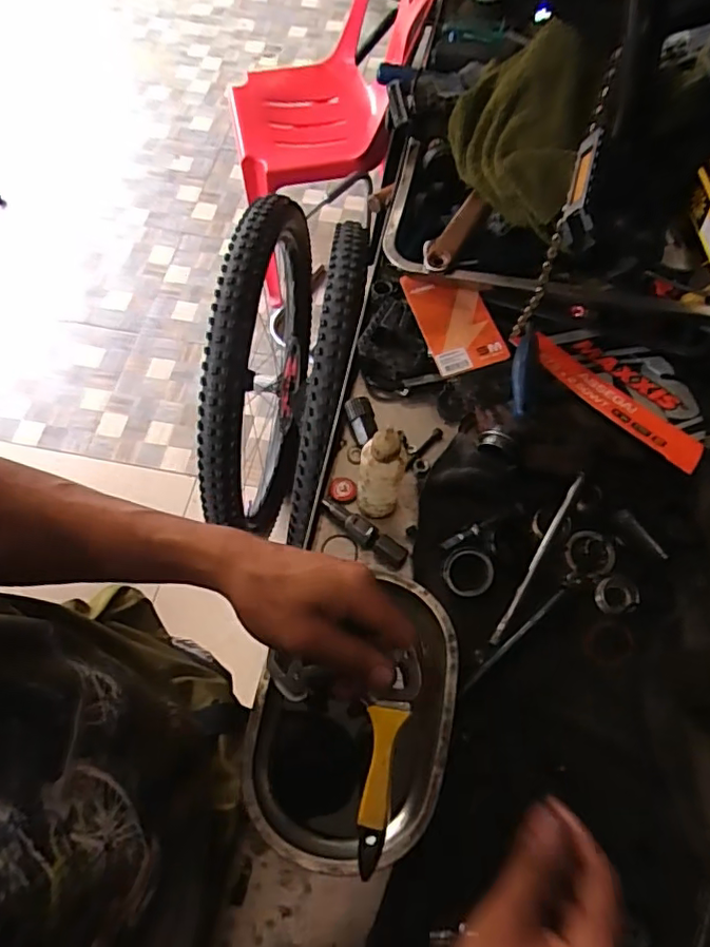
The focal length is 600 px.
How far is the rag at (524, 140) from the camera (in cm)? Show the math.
Edges: (556, 17), (498, 215)
Physical span ≈ 19.4 cm
Span in pixels = √((556 - 498)² + (215 - 17)²) = 206 px
Depth = focal length · physical span / span in pixels = 600 · 19.4 / 206 = 56.5 cm
